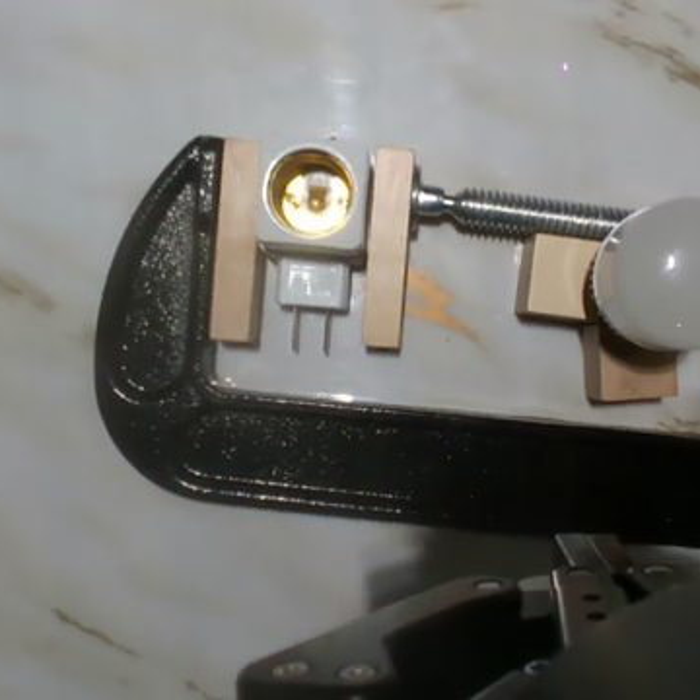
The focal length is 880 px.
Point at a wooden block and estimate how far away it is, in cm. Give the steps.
Location: (395, 158)
Opposite edges: (380, 349), (394, 149)
Apparent span = √((394 - 380)² + (349 - 149)²) = 200 px
Real span ≈ 7.5 cm
Distance from the camera = focal length × real span / apparent span = 880 × 7.5 / 200 = 33.0 cm
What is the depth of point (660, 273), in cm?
27.8
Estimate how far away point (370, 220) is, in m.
0.333
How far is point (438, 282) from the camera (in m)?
0.359
